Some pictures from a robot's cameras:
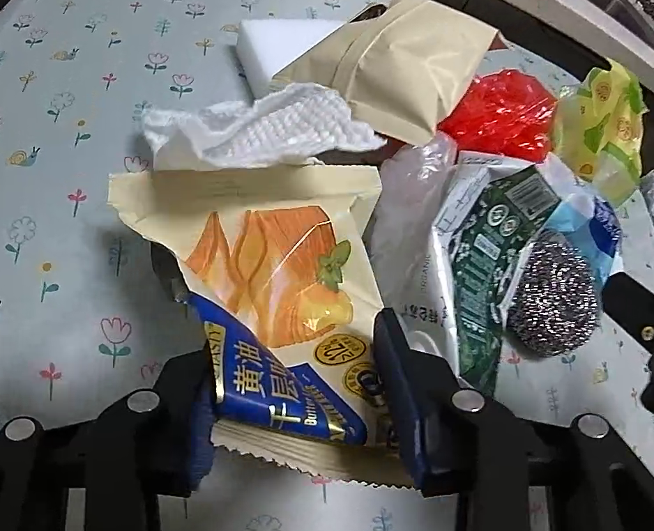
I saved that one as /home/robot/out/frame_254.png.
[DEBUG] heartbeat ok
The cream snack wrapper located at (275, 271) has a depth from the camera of 137 mm.
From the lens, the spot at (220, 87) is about 266 mm away.
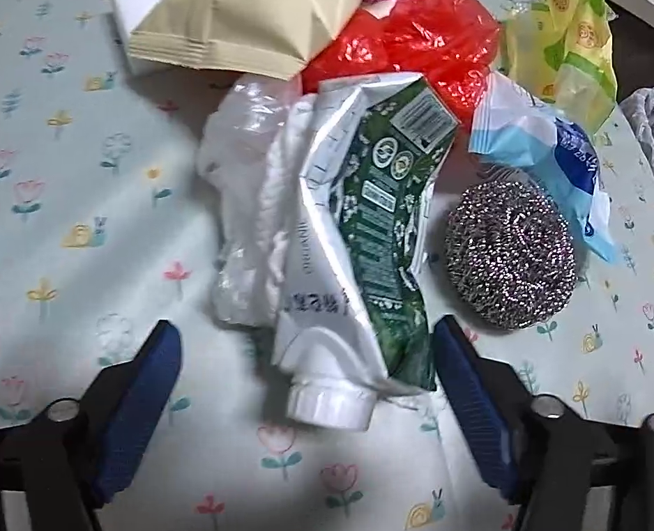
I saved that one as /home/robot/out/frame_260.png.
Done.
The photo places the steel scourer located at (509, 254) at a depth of 180 mm.
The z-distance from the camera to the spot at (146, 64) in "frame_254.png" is 256 mm.
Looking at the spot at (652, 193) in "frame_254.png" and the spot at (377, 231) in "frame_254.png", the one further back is the spot at (652, 193) in "frame_254.png".
